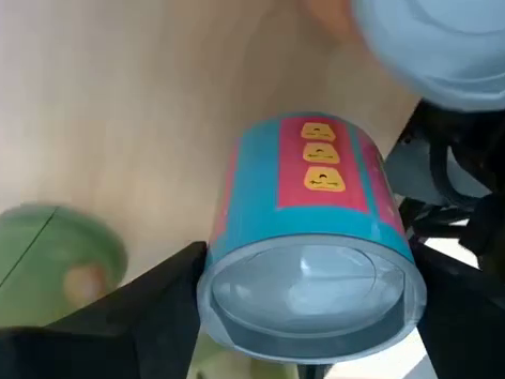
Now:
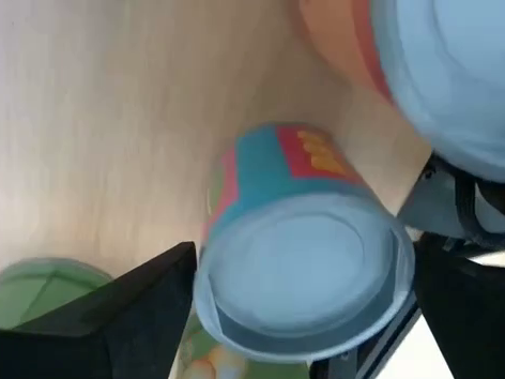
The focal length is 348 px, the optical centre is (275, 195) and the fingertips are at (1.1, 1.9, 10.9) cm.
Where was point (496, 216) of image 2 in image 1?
[467, 179]
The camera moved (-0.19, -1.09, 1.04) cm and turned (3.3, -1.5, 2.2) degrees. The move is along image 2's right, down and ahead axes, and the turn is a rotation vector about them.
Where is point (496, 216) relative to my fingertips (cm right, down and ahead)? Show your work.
Same point in image 1: (467, 179)
Lens distortion: small
Without the rotation = (467, 179) rotated by (-3.3, 1.5, -2.2) degrees = (478, 191)
Parallax in y = 191 - 216 = -25 px
Pixels from centre = 191 - 195 = -4 px
Depth = (focal length × move down - pixels from centre × move ahead) / parallax = (348 × (-1.09) - (-4) × 1.04) / (-25) = (-379.32 - (-4.16)) / (-25) = -375.16 / (-25) = 15.0 cm
Right of the camera ≈ 9.7 cm
Down from the camera ≈ 0.9 cm
Offset = (right, down, depth) - fingertips = (9.7, 0.9, 15.0) - (1.1, 1.9, 10.9) = (8.6, -1.0, 4.1) cm
Would the fingertips close on that exact spot? no
